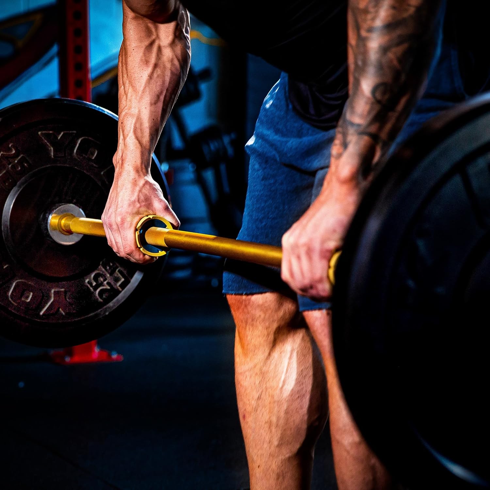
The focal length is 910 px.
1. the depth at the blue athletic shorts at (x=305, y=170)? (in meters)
I'd estimate 1.500m.
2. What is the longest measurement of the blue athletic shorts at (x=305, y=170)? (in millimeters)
Probably 550mm.
